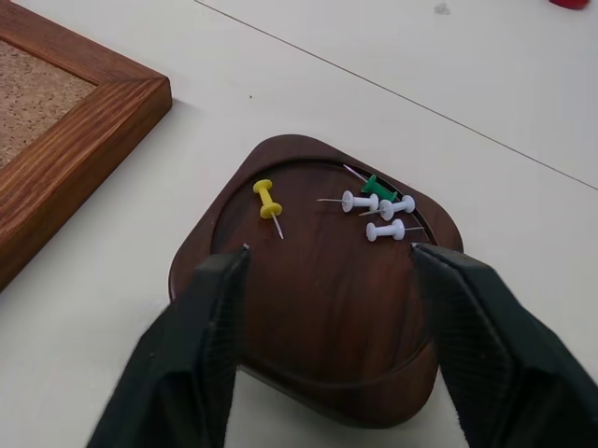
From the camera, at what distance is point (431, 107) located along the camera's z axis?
220 millimetres

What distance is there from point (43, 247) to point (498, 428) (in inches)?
6.10

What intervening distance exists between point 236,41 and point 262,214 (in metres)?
0.123

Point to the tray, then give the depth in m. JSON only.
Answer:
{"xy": [318, 374], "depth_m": 0.125}

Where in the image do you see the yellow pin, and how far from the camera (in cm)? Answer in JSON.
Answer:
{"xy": [268, 199], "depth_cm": 15.5}

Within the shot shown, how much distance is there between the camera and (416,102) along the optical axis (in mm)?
220

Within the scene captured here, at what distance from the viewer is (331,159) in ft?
0.576

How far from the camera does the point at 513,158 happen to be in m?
0.215

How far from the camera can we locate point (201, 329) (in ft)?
0.213

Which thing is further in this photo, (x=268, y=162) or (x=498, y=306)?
(x=268, y=162)

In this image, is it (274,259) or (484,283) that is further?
(274,259)

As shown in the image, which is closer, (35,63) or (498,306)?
(498,306)

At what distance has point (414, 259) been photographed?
100mm

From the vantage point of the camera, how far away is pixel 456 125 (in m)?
0.218

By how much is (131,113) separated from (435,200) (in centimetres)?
15.2

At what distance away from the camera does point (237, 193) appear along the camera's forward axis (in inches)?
6.17

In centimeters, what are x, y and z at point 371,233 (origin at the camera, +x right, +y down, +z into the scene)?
(3.4, 0.4, 16.1)

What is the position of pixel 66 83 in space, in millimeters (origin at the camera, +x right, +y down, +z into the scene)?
(-101, -63, 162)

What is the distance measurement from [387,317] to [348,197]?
5.5 centimetres
